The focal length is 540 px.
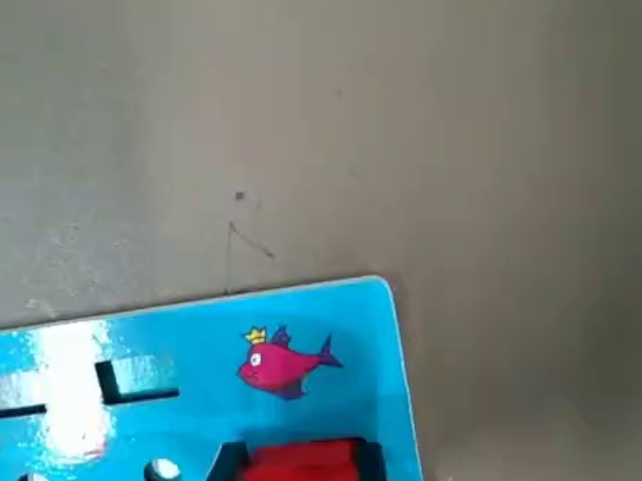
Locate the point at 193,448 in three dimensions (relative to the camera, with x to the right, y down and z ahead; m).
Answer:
(-0.039, 0.064, 0.160)

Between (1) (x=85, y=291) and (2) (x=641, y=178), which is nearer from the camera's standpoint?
(2) (x=641, y=178)

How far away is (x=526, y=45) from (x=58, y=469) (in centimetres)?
18.6

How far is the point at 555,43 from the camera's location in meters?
0.141

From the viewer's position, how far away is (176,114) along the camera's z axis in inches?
6.07

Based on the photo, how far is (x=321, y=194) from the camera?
152mm

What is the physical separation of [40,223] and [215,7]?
0.266 ft

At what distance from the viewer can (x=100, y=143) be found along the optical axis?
0.158 m

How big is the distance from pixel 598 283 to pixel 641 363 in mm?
27

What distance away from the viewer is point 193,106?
0.154m

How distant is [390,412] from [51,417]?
0.105 metres

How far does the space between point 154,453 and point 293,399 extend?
4.8 cm

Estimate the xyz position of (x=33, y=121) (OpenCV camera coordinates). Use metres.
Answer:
(-0.083, -0.034, 0.159)

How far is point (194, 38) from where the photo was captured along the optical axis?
0.497 feet

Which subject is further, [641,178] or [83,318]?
[83,318]

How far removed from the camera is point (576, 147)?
14.3 centimetres

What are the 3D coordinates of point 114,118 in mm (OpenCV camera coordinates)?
(-59, -34, 156)

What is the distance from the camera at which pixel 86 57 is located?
0.155 metres

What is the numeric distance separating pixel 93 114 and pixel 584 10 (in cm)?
13.5

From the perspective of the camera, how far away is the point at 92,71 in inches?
6.12
